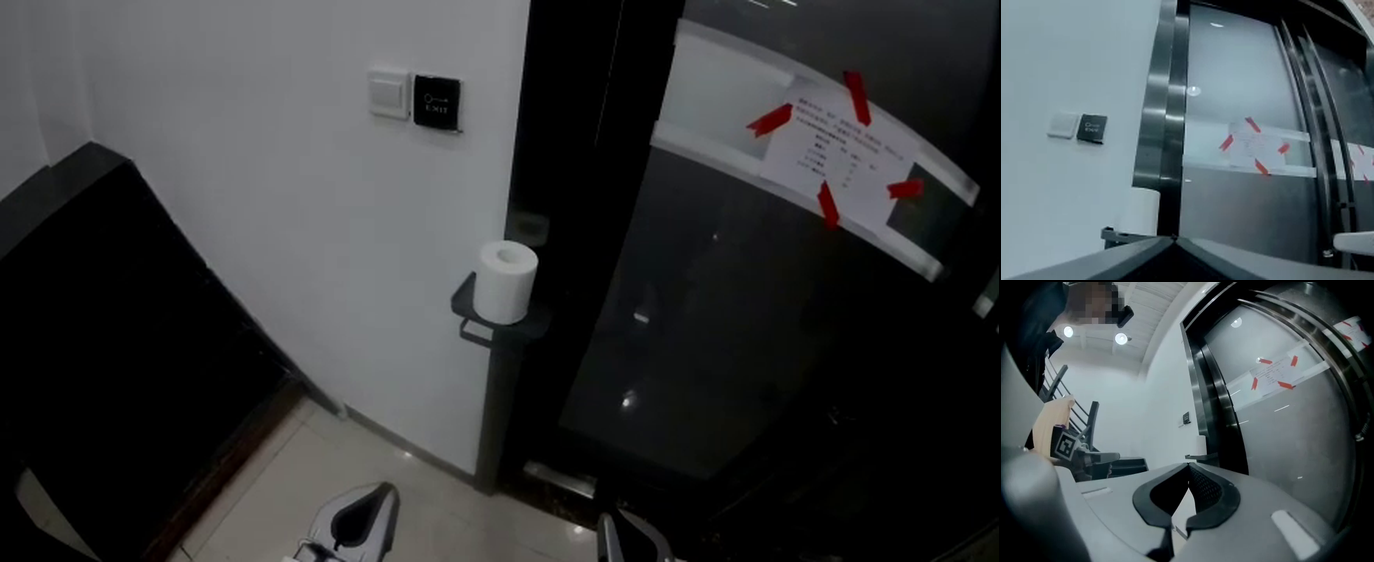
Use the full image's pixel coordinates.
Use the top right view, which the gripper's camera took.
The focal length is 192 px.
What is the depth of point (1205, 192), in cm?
76.4
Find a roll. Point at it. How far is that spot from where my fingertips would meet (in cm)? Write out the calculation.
Where the fingertips would meet: pixel (1184, 231), depth ≈ 11.0 cm
Roll: pixel (1138, 210), depth ≈ 44.9 cm
Forward = object depth - fingertip depth = 44.9 - 11.0 = 33.9 cm
Right of the fingertips ≈ -9.0 cm
Down from the fingertips ≈ 11.2 cm
Total distance = sqrt(forward^2 + right^2 + down^2) = sqrt(33.9^2 + (-9.0)^2 + 11.2^2) = 36.8 cm
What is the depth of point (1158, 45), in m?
0.704
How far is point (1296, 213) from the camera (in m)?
0.778
